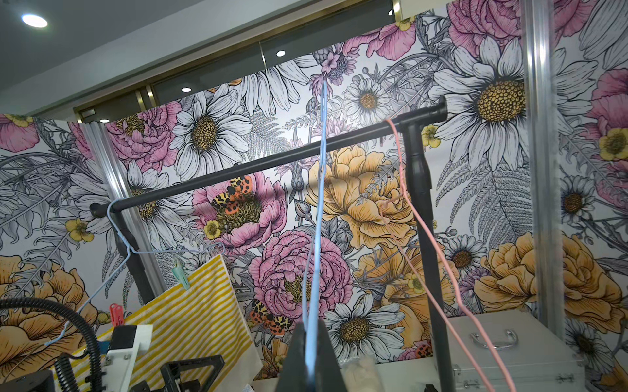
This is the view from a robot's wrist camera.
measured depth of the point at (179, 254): 758 mm
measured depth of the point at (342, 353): 763 mm
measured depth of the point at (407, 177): 317 mm
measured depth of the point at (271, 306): 757 mm
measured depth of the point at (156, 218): 739 mm
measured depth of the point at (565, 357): 467 mm
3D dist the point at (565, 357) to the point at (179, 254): 1045 mm
